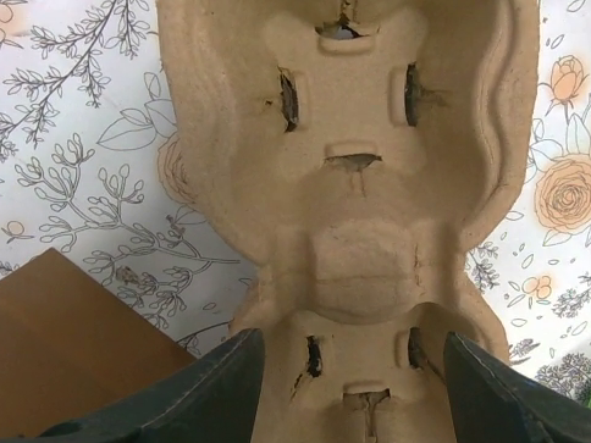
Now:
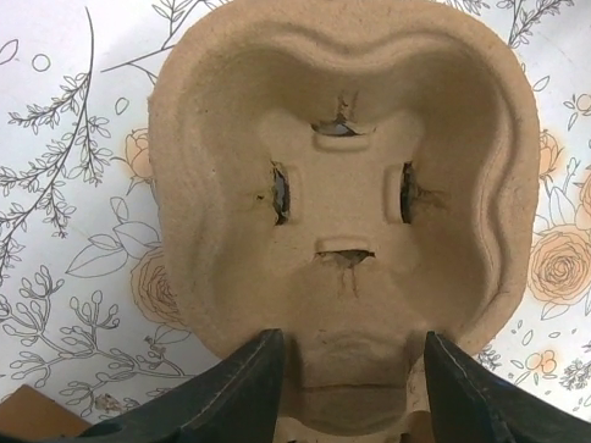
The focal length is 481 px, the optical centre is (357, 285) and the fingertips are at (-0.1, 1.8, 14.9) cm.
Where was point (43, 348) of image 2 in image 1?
[71, 215]
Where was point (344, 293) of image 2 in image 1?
[353, 194]
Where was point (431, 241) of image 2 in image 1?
[435, 141]
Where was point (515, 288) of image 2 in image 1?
[514, 181]
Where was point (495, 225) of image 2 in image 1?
[494, 119]
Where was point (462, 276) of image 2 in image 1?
[464, 172]
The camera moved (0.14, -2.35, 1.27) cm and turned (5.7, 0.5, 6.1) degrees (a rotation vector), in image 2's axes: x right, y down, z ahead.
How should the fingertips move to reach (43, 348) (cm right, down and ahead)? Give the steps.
Same point in image 1: (71, 215)
Lens distortion: small
Corrected for the turn = (71, 215) rotated by (-5.7, -0.5, -6.1) degrees = (64, 294)
Parallax in y = 294 - 348 = -54 px
Pixels from centre = 294 - 285 = 9 px
Depth = (focal length * move down - pixels from centre * move ahead) / parallax = (481 * (-2.35) - 9 * 1.27) / (-54) = (-1130.35 - 11.43) / (-54) = -1141.78 / (-54) = 21.1 cm
Right of the camera ~ -14.0 cm
Down from the camera ~ 2.8 cm
From the fingertips = (right, down, depth) - fingertips = (-14.0, 2.8, 21.1) - (-0.1, 1.8, 14.9) = (-13.9, 1.0, 6.2) cm
Between the fingers? no
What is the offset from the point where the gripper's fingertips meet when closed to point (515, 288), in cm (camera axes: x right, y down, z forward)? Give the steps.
Same point in image 1: (514, 181)
Lens distortion: small
Corrected for the turn = (514, 181) rotated by (-5.7, -0.5, -6.1) degrees = (497, 215)
Parallax in y = 215 - 288 = -73 px
Pixels from centre = 215 - 285 = -70 px
Depth = (focal length * move down - pixels from centre * move ahead) / parallax = (481 * (-2.35) - (-70) * 1.27) / (-73) = (-1130.35 - (-88.9)) / (-73) = -1041.45 / (-73) = 14.3 cm
Right of the camera = (x - centre x) * depth / focal length = (515 - 357) * 14.3 / 481 = 4.7 cm
Down from the camera = (y - centre y) * depth / focal length = (288 - 285) * 14.3 / 481 = 0.1 cm
From the fingertips = (right, down, depth) - fingertips = (4.7, 0.1, 14.3) - (-0.1, 1.8, 14.9) = (4.8, -1.7, -0.6) cm
Between the fingers? maybe
